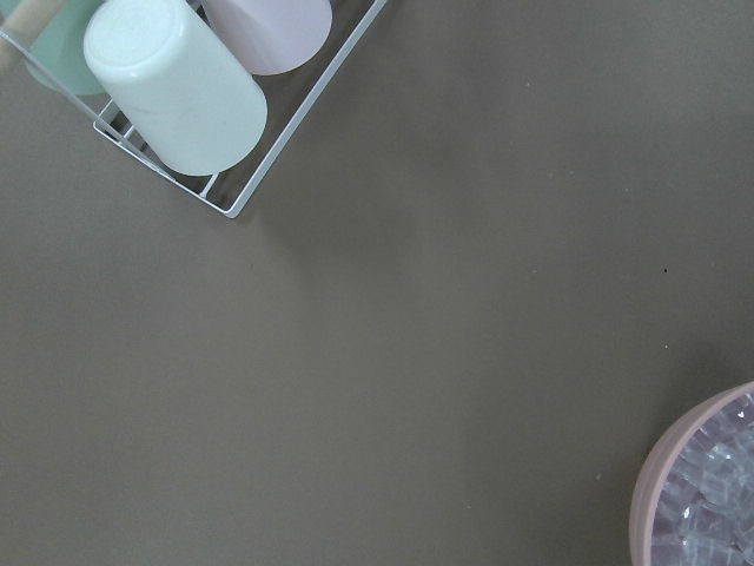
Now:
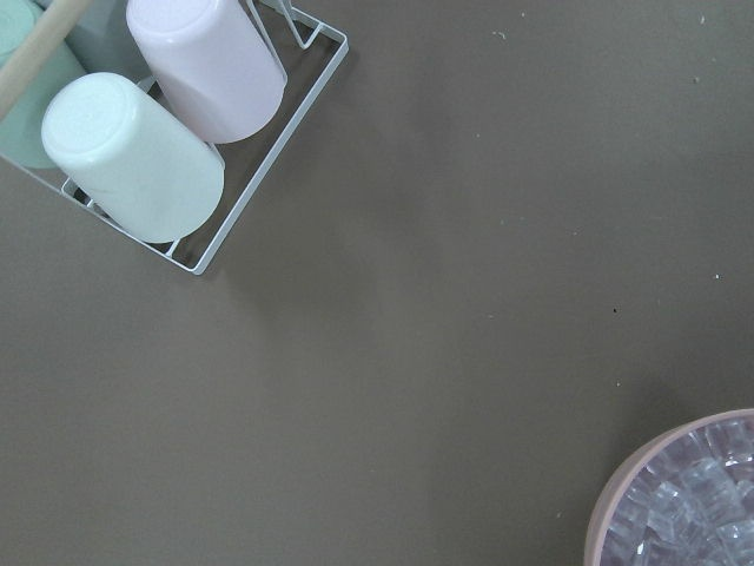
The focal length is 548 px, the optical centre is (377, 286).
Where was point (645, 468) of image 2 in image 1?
[699, 429]
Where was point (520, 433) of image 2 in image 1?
[561, 392]
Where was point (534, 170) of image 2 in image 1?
[586, 121]
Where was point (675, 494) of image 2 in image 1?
[728, 457]
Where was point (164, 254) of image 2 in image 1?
[198, 194]
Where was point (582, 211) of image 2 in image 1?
[635, 166]
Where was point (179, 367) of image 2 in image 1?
[211, 312]
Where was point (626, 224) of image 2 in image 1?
[681, 181]
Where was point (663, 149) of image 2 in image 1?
[724, 104]
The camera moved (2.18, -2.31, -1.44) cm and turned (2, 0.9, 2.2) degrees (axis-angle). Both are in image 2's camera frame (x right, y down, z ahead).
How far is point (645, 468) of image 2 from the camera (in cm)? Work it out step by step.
Same point in image 1: (699, 429)
Lens distortion: small
Without the rotation = (699, 429) rotated by (-2, -0.9, -2.2) degrees = (696, 436)
Disparity in x = 696 - 645 = 51 px
Pixels from centre = 696 - 377 = 319 px
Depth = (focal length × move right - pixels from centre × move ahead) / disparity = (548 × 2.18 - 319 × (-1.44)) / 51 = (1194.64 - (-459.36)) / 51 = 1654 / 51 = 32.4 cm
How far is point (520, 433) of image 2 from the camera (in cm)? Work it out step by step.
Same point in image 1: (561, 392)
Lens distortion: small
Without the rotation = (561, 392) rotated by (-2, -0.9, -2.2) degrees = (557, 404)
Disparity in x = 557 - 520 = 37 px
Pixels from centre = 557 - 377 = 180 px
Depth = (focal length × move right - pixels from centre × move ahead) / disparity = (548 × 2.18 - 180 × (-1.44)) / 37 = (1194.64 - (-259.2)) / 37 = 1453.84 / 37 = 39.3 cm
